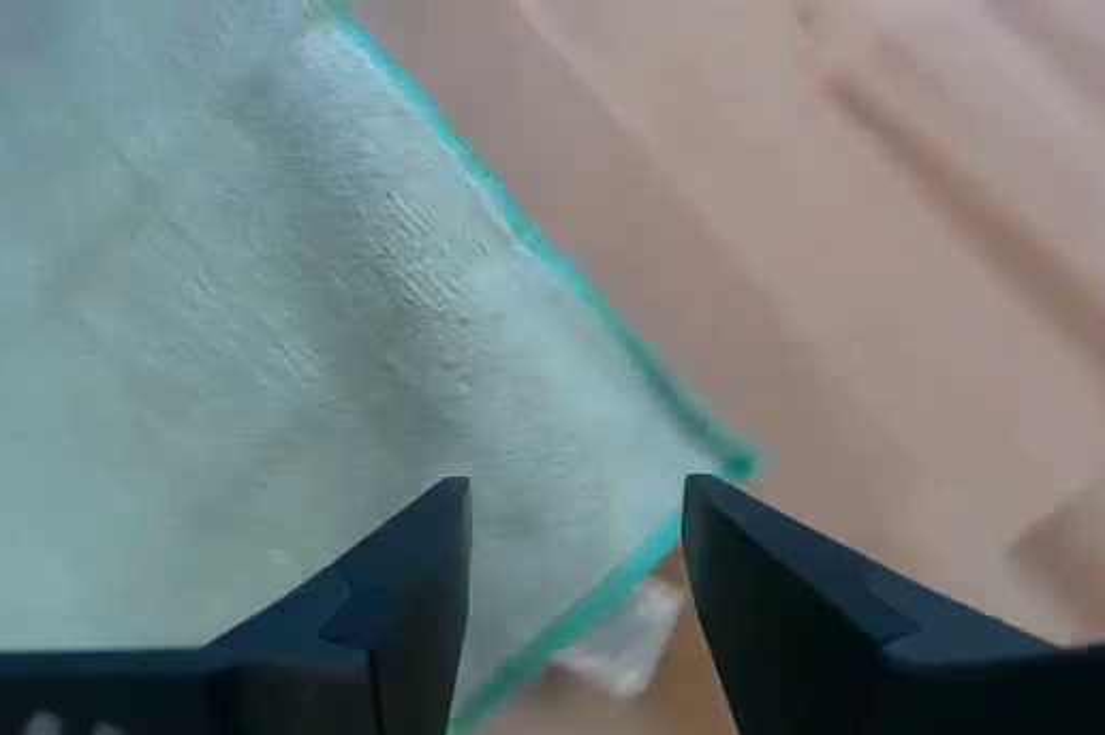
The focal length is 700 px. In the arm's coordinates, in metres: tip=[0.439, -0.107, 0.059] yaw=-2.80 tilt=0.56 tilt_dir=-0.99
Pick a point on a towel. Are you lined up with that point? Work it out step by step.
Towel: pixel (210, 317)
Where the gripper would land: (593, 509)
Offset right in the picture ≈ -0.104 m
Offset up in the picture ≈ 0.052 m
Picture right, in the arm's axes = (cos(yaw), sin(yaw)) = (cos(-2.80), sin(-2.80)) = (-0.942, -0.335)
Picture up, in the arm's axes = (-sin(yaw), cos(yaw)) = (0.335, -0.942)
Move = offset right * picture right + offset up * picture up = -0.104 * (-0.942, -0.335) + 0.052 * (0.335, -0.942) = (0.115, -0.014) m
Goal = tip + move = (0.439, -0.107) + (0.115, -0.014) = (0.554, -0.121) m
Distance to move = sqrt(0.115^2 + (-0.014)^2) = 0.116 m
Lined up (within 0.02 m)? 0.116 >= 0.02, so no
